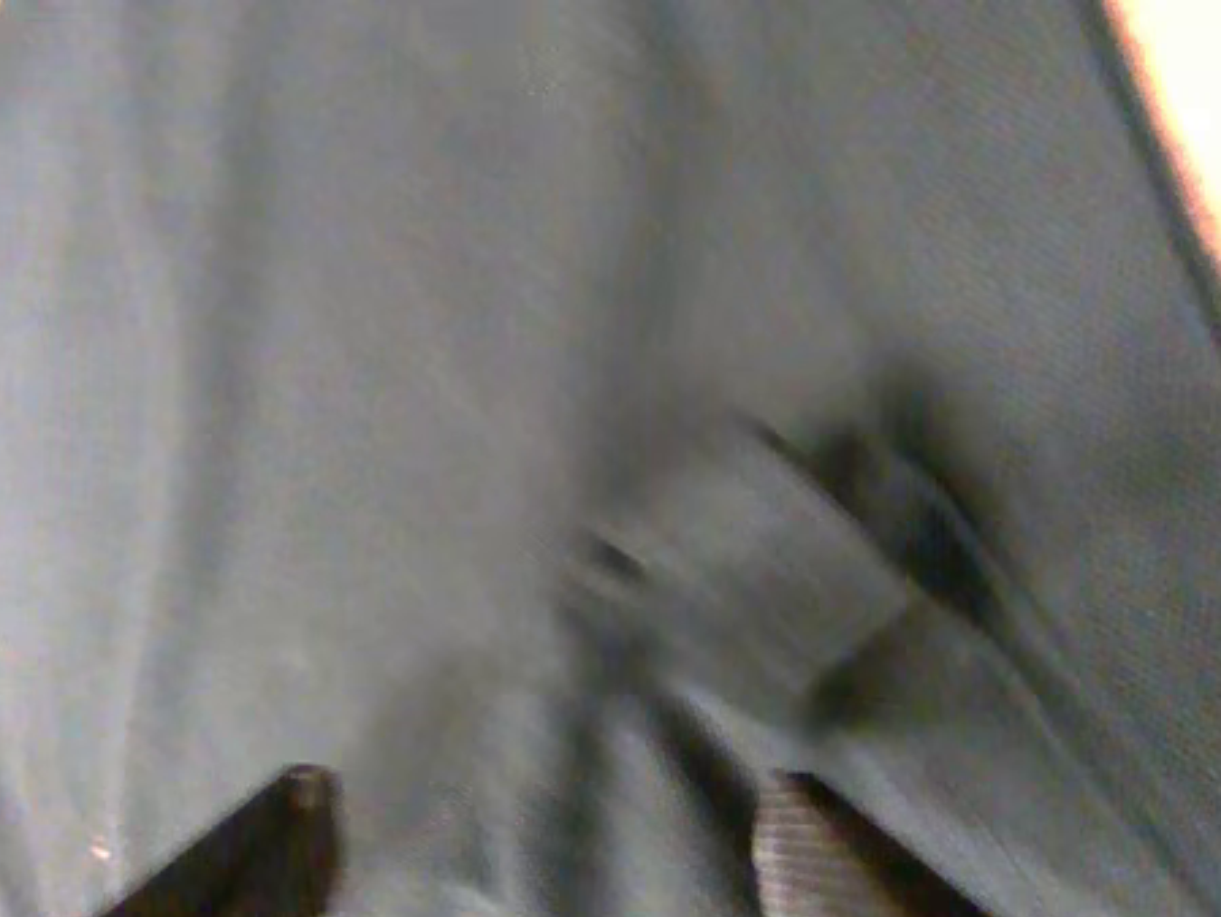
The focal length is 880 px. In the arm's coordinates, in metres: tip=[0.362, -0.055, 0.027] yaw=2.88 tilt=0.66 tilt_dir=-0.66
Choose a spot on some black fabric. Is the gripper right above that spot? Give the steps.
Black fabric: pixel (503, 408)
Going straight down, the gripper lands at: (702, 694)
Offset right in the image ≈ -0.036 m
Offset up in the image ≈ 0.038 m
Image right, in the arm's axes = (cos(yaw), sin(yaw)) = (cos(2.88), sin(2.88)) = (-0.966, 0.259)
Image up, in the arm's axes = (-sin(yaw), cos(yaw)) = (-0.259, -0.966)
Move = offset right * image right + offset up * image up = -0.036 * (-0.966, 0.259) + 0.038 * (-0.259, -0.966) = (0.025, -0.046) m
New position = tip + move = (0.362, -0.055) + (0.025, -0.046) = (0.387, -0.101) m
Length of the move = sqrt(0.025^2 + (-0.046)^2) = 0.052 m
Lined up (within 0.02 m)? 0.052 >= 0.02, so no
